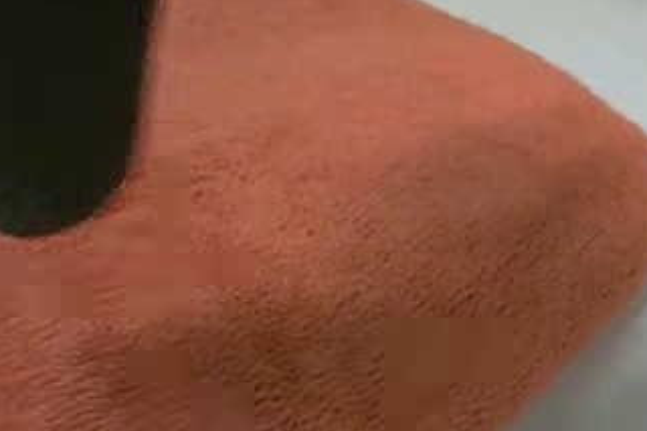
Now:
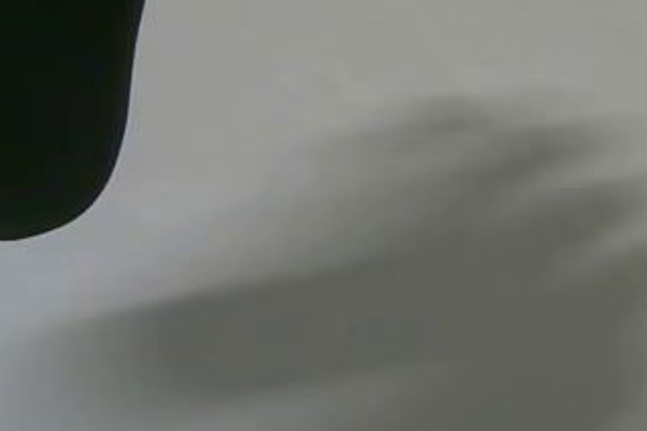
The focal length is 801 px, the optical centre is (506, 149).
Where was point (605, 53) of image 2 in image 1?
hidden
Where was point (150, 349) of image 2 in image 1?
out of view
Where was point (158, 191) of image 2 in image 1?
out of view
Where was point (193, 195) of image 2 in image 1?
out of view
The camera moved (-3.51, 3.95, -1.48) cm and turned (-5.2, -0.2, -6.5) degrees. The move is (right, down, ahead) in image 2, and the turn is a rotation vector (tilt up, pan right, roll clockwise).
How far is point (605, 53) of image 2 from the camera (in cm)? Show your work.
Same point in image 1: hidden, so can't triangulate
Depth ~ 29.8 cm
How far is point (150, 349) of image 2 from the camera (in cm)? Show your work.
Same point in image 1: out of view, so can't triangulate
Depth ~ 13.9 cm
